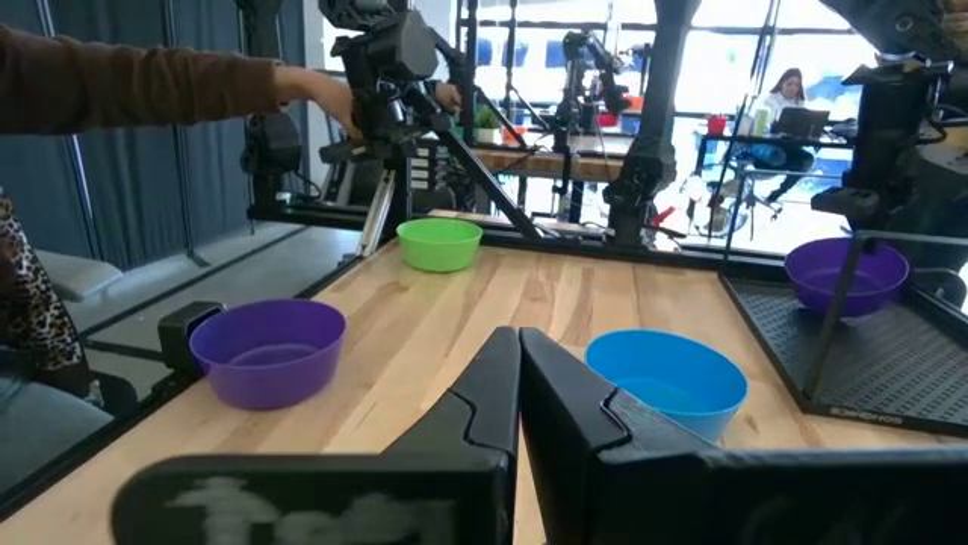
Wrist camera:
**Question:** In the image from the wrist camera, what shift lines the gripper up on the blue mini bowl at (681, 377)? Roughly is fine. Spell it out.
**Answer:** sixteen centimetres to the right, then eighteen centimetres down

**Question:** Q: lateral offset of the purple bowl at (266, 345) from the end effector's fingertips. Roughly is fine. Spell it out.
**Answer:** twenty-one centimetres to the left

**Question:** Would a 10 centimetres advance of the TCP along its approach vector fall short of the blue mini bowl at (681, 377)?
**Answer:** yes

